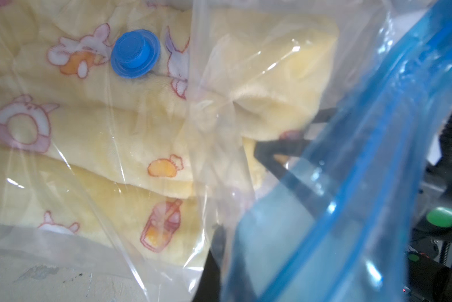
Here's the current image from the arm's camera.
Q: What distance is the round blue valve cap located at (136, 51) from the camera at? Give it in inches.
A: 7.8 in.
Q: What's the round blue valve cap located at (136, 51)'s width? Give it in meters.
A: 0.048 m.
